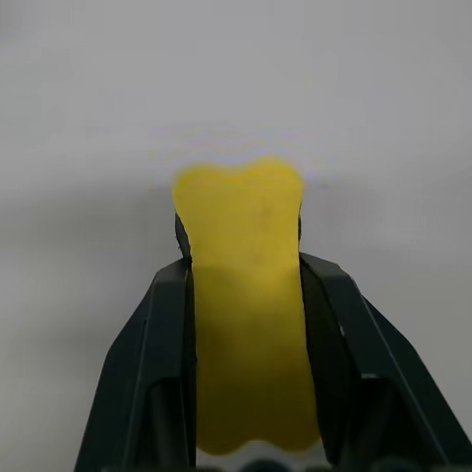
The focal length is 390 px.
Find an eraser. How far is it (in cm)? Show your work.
Position in the image: (241, 295)
Opposite edges: (236, 166), (255, 440)
Span in pixels = √((255 − 236)² + (440 − 166)²) = 275 px
Real span ≈ 6.4 cm
Distance from the camera = focal length × real span / span in pixels = 390 × 6.4 / 275 = 9.1 cm
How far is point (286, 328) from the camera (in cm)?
8.4
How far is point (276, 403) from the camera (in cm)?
7.9
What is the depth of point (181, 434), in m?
0.06
